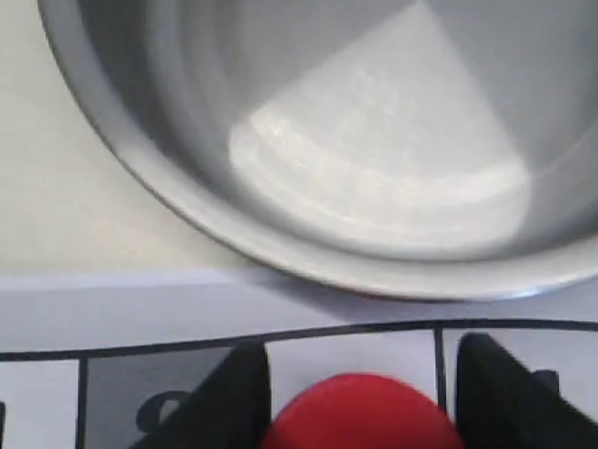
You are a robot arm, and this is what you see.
Query: What is the distance between the surface at column 94, row 412 and the surface at column 67, row 70, measured point to point in millimetres? Leave out the unit.
Result: 86
Query: Is the distance from the camera to the surface at column 67, row 70 greater than the distance to the surface at column 558, row 24?
Result: no
Query: Depth of the surface at column 566, row 153 from the viewer in millimetres? Leave out the unit.
Result: 175
Query: How far does the surface at column 94, row 412 lie from the point of view of this shot in millimetres? Leave out the unit.
Result: 174
Query: distance camera the surface at column 436, row 202
Give it in millimetres. Leave out the unit.
Result: 176
